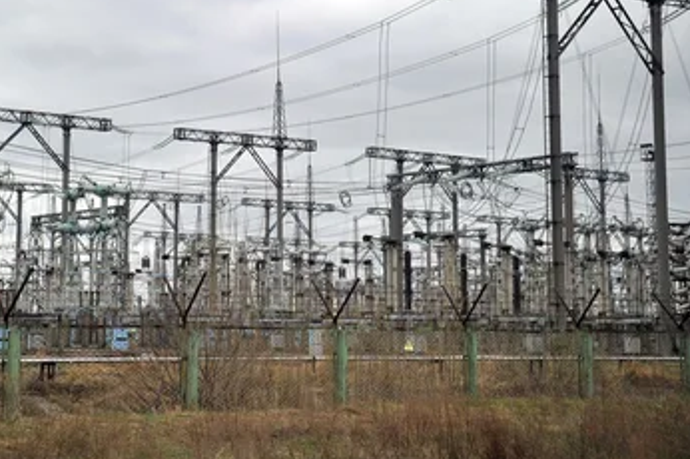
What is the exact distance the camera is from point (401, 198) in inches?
2237

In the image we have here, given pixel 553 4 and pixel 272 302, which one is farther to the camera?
pixel 272 302

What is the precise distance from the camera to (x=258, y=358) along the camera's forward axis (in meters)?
21.4

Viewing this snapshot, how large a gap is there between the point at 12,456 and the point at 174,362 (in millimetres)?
9110

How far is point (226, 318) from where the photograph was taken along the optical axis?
33049 millimetres

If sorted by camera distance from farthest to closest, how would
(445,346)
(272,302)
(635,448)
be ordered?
(272,302), (445,346), (635,448)

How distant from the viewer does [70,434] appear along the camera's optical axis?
1316 centimetres

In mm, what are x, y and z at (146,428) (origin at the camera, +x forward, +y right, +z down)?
(16739, -2946, 2945)

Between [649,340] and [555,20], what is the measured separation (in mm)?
13151

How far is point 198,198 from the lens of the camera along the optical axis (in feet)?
238

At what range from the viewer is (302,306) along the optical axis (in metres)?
60.0

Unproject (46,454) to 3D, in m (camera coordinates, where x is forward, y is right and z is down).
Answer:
(12.16, -3.23, 2.43)

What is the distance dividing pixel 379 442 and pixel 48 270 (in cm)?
4162

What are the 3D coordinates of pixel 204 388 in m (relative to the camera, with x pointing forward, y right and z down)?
(20.88, -2.60, 2.93)

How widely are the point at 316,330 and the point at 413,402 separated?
14.9 meters

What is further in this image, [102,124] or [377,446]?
[102,124]

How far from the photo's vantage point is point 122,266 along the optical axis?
57937 mm

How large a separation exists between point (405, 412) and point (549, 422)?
12.6 feet

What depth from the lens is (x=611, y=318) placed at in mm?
51545

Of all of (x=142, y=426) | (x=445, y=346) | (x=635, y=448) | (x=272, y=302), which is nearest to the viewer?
(x=635, y=448)

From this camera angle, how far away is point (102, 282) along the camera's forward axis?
5898 cm

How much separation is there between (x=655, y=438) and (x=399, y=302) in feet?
115

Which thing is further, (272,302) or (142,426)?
(272,302)
